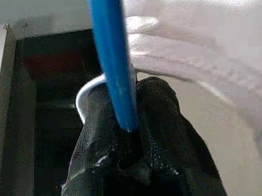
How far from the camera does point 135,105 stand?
6.3 cm

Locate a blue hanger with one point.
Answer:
(102, 20)

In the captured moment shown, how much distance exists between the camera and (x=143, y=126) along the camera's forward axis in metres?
0.066

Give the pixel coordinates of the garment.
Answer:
(218,20)

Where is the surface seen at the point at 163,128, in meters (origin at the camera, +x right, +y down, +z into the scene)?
(0.008, 0.007, 0.065)

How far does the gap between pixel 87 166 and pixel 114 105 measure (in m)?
0.015

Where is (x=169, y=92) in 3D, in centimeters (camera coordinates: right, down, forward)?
(1.2, -0.2, 8.1)

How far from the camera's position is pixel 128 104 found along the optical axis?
0.200 ft

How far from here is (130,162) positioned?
65 mm

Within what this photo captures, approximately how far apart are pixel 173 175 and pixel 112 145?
0.015 metres

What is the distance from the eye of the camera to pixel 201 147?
6.6 centimetres

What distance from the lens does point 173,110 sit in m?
0.071

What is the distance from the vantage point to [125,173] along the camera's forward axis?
63 millimetres

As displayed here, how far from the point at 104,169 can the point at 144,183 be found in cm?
1.1

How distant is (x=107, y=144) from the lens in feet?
0.207
